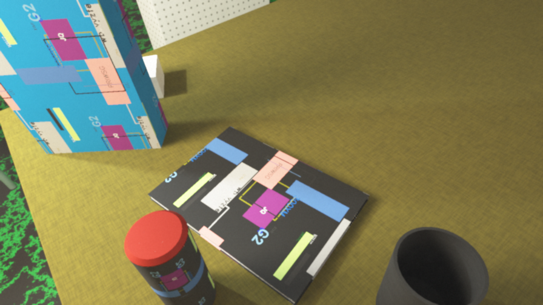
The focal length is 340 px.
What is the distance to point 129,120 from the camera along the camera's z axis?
1.660 ft

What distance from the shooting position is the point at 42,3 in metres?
0.38

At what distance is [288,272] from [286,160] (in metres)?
0.17

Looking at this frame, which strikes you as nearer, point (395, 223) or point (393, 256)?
point (393, 256)

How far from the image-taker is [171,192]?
468 millimetres

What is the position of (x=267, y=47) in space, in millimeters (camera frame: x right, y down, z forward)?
(-9, -234, 752)

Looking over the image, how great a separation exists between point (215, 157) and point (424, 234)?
1.015ft

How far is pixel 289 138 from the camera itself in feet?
1.78

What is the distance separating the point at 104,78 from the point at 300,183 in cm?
29.9

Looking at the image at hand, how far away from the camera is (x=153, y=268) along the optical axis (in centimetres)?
26.8

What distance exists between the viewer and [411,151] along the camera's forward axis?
0.51 meters

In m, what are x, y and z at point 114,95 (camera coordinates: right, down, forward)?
(-0.220, -0.079, 0.473)

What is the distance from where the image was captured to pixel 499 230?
1.330ft

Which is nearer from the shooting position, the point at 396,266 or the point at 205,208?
the point at 396,266

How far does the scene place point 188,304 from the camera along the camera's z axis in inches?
12.85

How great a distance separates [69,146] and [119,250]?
22.4 centimetres

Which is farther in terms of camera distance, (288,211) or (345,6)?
(345,6)
